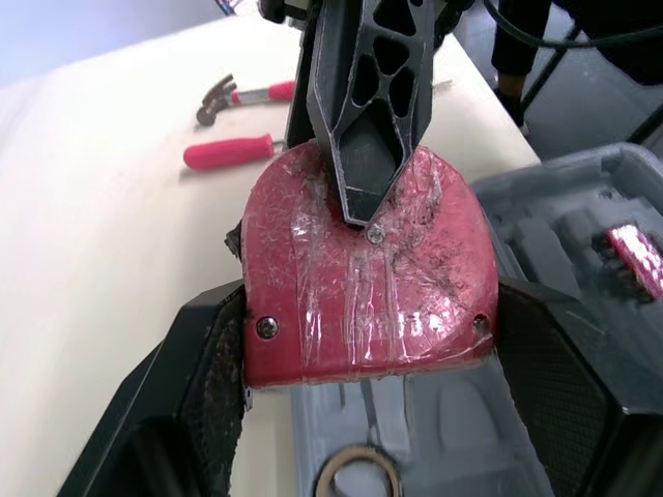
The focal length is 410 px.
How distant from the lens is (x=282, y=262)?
3.49 inches

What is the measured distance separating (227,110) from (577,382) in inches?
16.82

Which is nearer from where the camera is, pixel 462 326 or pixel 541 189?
pixel 462 326

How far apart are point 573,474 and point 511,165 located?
0.861 ft

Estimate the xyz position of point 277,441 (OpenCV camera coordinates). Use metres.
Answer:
(-0.029, 0.097, 0.206)

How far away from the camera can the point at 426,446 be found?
0.626 ft

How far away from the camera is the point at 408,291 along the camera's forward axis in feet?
0.288

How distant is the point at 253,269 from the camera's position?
0.089 m

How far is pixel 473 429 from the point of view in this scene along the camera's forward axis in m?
0.189

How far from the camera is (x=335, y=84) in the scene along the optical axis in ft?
0.291

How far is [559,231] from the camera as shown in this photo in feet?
0.789

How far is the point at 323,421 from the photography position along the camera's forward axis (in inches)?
8.15

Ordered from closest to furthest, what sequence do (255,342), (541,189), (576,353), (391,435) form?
(576,353), (255,342), (391,435), (541,189)

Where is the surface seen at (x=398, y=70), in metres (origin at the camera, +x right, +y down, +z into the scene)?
(0.014, -0.039, 0.089)

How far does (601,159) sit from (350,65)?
23.8 centimetres

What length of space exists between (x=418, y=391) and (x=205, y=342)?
0.530 ft

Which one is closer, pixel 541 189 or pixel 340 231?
pixel 340 231

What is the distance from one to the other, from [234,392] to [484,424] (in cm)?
15.1

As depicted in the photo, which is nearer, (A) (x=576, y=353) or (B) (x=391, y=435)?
(A) (x=576, y=353)

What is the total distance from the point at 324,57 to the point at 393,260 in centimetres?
4.7

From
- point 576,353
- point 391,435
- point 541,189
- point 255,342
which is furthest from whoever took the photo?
point 541,189

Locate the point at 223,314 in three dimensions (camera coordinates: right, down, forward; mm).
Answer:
(-21, 12, 77)

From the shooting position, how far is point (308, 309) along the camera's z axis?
0.085 m
